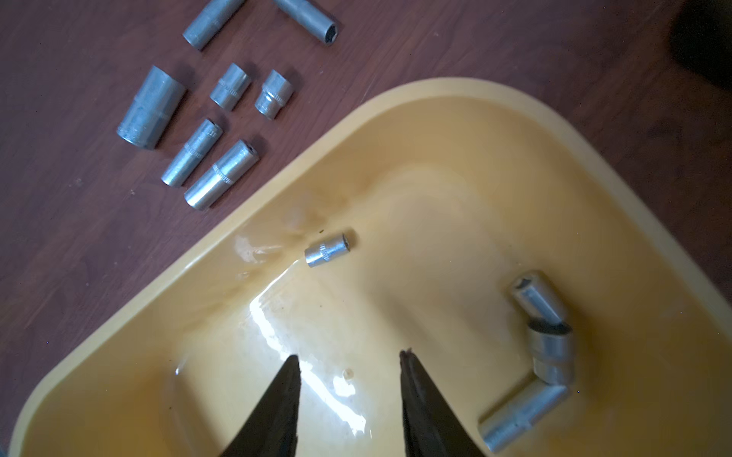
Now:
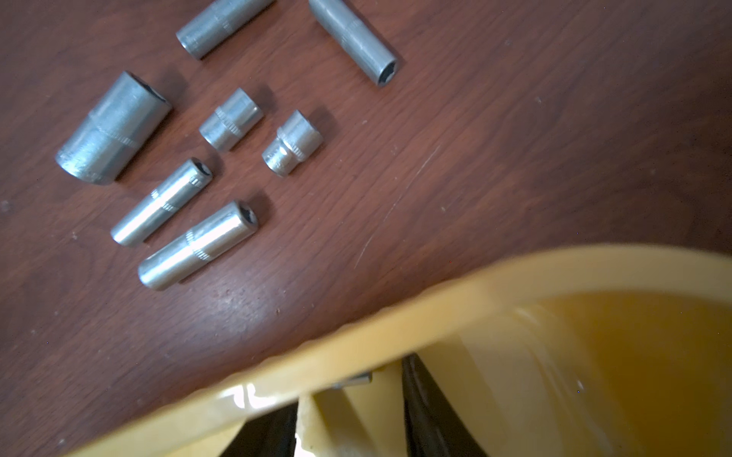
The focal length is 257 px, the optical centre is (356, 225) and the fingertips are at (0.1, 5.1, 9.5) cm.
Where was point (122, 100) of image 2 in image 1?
[155, 84]
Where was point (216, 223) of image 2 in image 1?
[232, 156]
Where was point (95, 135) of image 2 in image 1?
[141, 112]
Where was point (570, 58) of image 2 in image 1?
[454, 1]
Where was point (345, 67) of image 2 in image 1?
[303, 37]
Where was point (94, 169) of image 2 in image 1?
[142, 137]
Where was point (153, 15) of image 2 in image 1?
[162, 25]
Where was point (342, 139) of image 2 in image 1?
[308, 87]
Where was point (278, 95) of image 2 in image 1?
[259, 65]
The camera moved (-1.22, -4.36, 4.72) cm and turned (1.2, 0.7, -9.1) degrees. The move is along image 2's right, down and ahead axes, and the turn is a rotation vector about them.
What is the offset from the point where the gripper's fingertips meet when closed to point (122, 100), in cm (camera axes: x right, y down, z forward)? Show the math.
Same point in image 1: (155, 84)
Lens distortion: small
Without the rotation = (155, 84) rotated by (-1.2, -0.7, 9.1) degrees = (177, 60)
Shift in x = 177 − 122 = 55 px
Pixels from centre = 177 − 356 = -179 px
Depth = (focal length × move right − pixels from centre × move ahead) / shift = (257 × (-1.22) − (-179) × 4.72) / 55 = (-313.54 − (-844.88)) / 55 = 531.34 / 55 = 9.7 cm
Right of the camera ≈ -8.8 cm
Down from the camera ≈ -4.4 cm
Offset = (right, down, depth) − fingertips = (-8.8, -4.4, 9.7) − (0.1, 5.1, 9.5) = (-8.9, -9.5, 0.2) cm
If I closed now, would that point be between the fingertips? no
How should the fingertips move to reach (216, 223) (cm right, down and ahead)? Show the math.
Same point in image 1: (232, 156)
Lens distortion: small, but non-square pixels can throw off triangulation
Depth by eye ≈ 10.3 cm
Right of the camera = (x − centre x) × depth / focal length = (216 − 356) × 10.3 / 257 = -5.6 cm
Down from the camera = (y − centre y) × depth / focal length = (223 − 225) × 10.3 / 257 = -0.1 cm
Offset = (right, down, depth) − fingertips = (-5.6, -0.1, 10.3) − (0.1, 5.1, 9.5) = (-5.7, -5.2, 0.8) cm
If I closed now, would that point be between the fingertips? no
